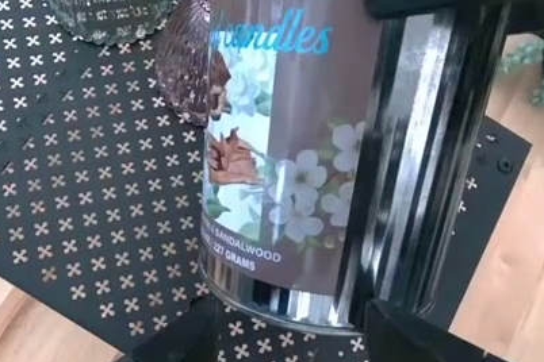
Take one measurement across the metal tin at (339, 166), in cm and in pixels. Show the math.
Physical size ≈ 7.3 cm
Edge pixels: (207, 160), (464, 173)
Size in pixels = √((464 − 207)² + (173 − 160)²) = 257 px
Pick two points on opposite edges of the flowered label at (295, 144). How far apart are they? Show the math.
Physical size ≈ 4.4 cm
Edge pixels: (207, 139), (359, 148)
Size in pixels = √((359 − 207)² + (148 − 139)²) = 152 px
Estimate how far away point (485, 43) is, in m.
0.104
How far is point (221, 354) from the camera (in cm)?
20.8
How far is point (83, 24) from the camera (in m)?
0.226
